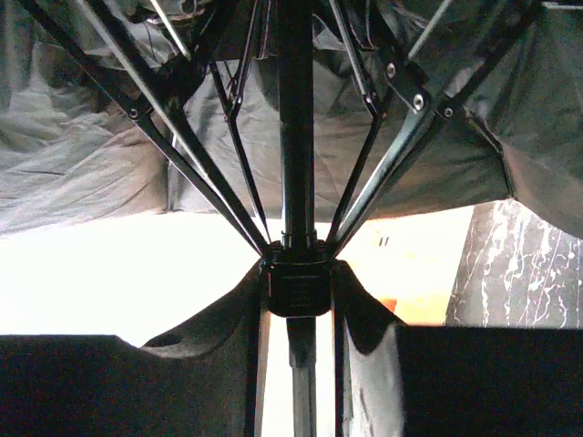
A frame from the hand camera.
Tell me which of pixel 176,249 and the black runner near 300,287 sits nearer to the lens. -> black runner near 300,287
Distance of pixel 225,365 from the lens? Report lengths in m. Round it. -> 0.07
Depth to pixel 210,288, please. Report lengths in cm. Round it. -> 79
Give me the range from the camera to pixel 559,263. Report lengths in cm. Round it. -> 45
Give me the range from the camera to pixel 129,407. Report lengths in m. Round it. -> 0.04
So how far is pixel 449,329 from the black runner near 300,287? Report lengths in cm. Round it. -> 10
